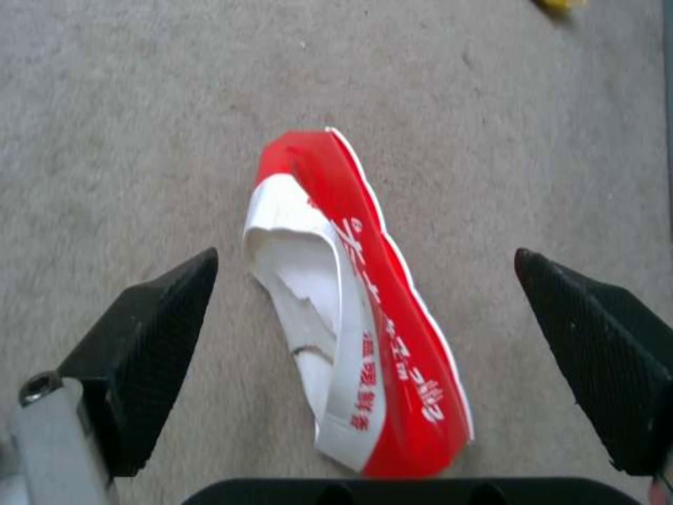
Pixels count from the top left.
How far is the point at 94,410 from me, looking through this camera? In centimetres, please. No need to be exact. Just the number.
7
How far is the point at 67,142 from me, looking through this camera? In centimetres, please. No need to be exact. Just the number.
18
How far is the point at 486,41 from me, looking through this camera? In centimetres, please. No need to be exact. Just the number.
37
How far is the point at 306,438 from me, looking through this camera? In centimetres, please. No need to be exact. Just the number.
18
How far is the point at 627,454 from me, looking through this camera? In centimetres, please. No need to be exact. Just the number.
8
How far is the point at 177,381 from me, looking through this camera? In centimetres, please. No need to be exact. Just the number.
9
